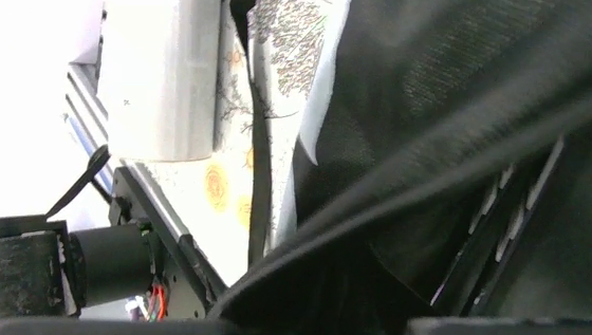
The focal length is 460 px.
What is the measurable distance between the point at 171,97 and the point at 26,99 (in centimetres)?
39.9

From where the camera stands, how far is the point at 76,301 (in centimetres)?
35.3

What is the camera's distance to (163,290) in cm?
38.9

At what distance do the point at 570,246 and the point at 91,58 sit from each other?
588 millimetres

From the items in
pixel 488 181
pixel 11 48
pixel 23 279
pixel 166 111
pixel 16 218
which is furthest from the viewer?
pixel 11 48

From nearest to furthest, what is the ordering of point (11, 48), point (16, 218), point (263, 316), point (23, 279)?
point (263, 316), point (23, 279), point (16, 218), point (11, 48)

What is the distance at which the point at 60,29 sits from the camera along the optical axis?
571 mm

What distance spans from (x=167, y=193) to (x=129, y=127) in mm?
114

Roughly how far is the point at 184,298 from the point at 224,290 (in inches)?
1.93

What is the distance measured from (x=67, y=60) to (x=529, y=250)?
592mm

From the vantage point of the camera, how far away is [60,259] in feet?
1.14

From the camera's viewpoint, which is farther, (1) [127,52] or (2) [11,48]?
(2) [11,48]

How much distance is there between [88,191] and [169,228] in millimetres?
209

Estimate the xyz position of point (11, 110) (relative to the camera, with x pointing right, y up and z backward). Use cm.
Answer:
(-34.2, 6.8, -59.3)

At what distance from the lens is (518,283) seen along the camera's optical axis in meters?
0.16

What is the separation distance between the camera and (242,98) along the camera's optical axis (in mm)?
300

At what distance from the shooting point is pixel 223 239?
0.33 meters

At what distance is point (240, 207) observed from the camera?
1.015 feet

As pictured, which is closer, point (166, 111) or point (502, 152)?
point (502, 152)

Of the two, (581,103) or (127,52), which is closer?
(581,103)

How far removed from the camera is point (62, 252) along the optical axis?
354 mm

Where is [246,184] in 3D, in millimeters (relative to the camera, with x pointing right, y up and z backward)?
(-31, -11, -301)

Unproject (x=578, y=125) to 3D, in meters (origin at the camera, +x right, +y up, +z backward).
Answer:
(0.090, 0.014, -0.137)
